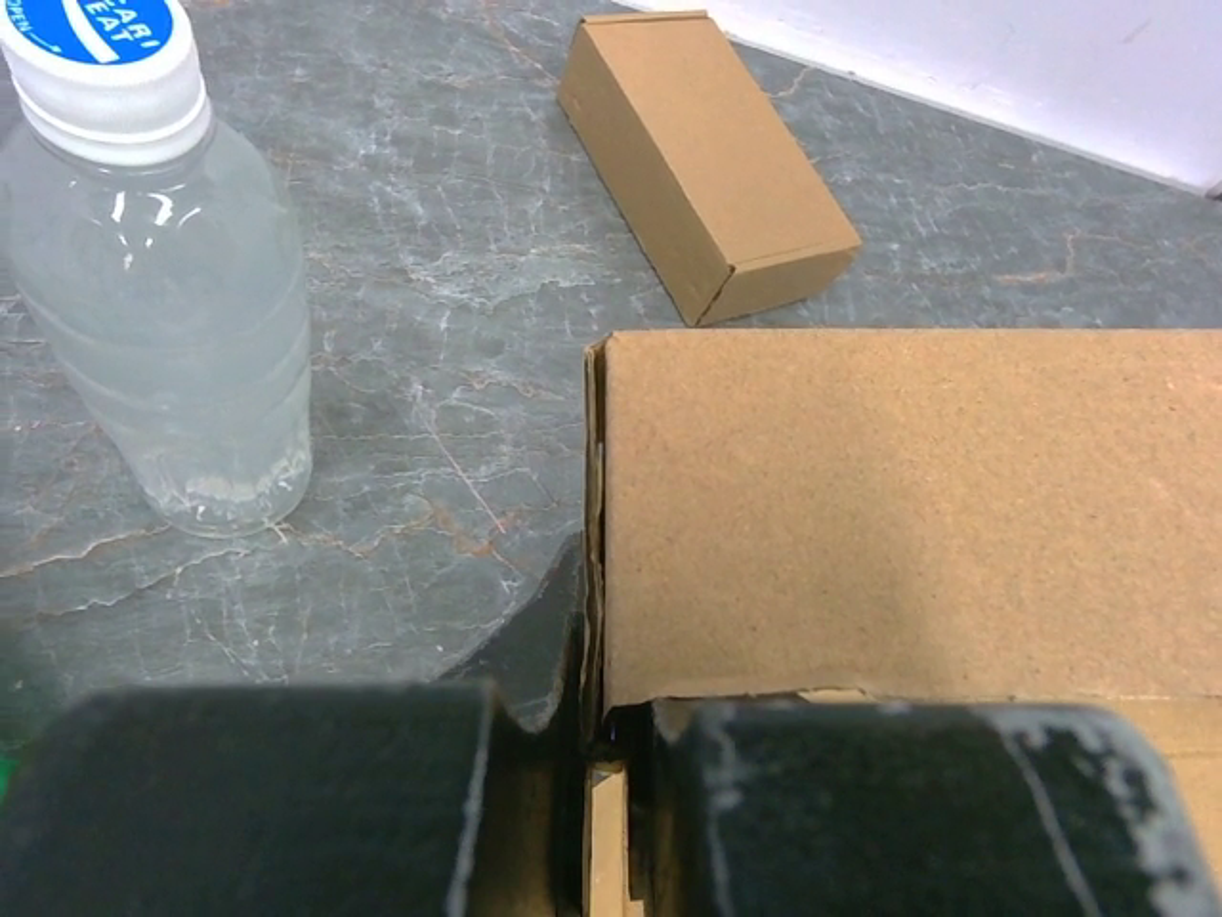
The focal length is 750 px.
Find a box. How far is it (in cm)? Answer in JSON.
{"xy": [745, 234], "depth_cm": 38.0}
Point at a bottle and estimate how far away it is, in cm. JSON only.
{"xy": [149, 228], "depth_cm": 15.5}
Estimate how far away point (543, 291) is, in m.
0.394
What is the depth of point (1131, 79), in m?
0.597
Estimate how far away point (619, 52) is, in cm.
41.2
